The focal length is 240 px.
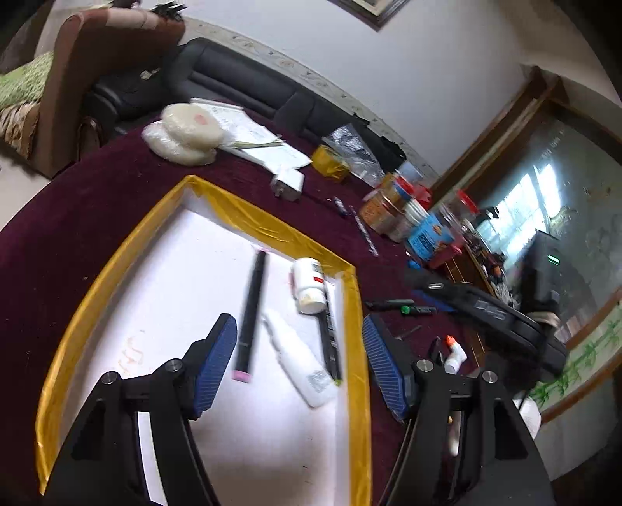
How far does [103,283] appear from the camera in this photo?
122 mm

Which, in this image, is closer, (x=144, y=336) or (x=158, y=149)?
(x=144, y=336)

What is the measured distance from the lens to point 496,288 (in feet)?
2.904

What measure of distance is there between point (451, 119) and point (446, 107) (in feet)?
0.366

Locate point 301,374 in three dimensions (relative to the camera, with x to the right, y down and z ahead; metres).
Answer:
(0.002, 0.103, 0.193)

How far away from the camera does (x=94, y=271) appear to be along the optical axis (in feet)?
0.470

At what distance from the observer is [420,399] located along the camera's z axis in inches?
2.25

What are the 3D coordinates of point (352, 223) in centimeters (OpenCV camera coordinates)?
(11.1, -7.1, 49.6)

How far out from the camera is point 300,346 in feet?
0.678

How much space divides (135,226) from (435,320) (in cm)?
57.0

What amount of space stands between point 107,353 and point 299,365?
158 millimetres

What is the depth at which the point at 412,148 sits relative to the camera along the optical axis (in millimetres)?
1624

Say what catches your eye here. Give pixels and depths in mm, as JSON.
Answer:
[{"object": "yellow-edged tray", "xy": [356, 331], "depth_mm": 234}, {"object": "black marker", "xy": [252, 316], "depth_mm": 207}]

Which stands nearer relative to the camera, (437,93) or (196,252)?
(196,252)

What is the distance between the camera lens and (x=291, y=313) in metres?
0.246

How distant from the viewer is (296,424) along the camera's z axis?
0.170 metres

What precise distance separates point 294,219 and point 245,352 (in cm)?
23.7

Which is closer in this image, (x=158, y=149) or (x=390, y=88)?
(x=158, y=149)
